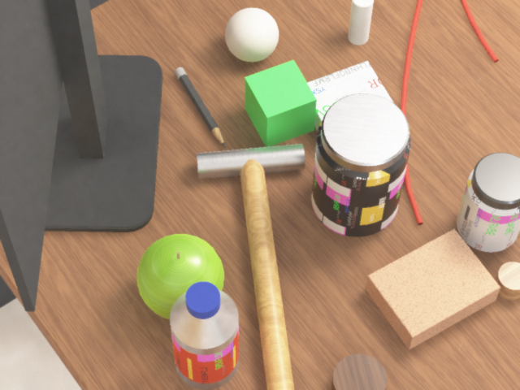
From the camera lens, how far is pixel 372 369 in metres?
1.137

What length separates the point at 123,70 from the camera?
132.9cm

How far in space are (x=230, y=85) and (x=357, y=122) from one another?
0.755 feet

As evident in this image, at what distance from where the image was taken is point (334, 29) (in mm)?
1374

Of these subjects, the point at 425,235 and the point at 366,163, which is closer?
the point at 366,163

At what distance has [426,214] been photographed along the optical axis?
49.22 inches

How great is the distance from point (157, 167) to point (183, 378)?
0.789ft

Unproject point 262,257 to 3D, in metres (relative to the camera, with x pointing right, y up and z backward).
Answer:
(0.002, -0.061, -1.193)

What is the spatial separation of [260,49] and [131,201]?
220mm

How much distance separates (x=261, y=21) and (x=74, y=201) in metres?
0.278

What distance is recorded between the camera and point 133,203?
1242 mm

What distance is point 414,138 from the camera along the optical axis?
1299mm

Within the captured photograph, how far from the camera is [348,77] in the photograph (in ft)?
4.275

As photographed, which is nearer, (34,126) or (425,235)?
(34,126)

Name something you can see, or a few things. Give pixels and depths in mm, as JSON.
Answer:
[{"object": "jar", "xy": [360, 164], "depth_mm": 1122}, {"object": "cube", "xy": [279, 103], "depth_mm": 1252}]

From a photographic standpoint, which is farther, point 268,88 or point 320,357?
point 268,88

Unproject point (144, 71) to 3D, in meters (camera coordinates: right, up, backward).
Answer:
(-0.126, 0.135, -1.329)

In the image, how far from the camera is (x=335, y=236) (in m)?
1.236
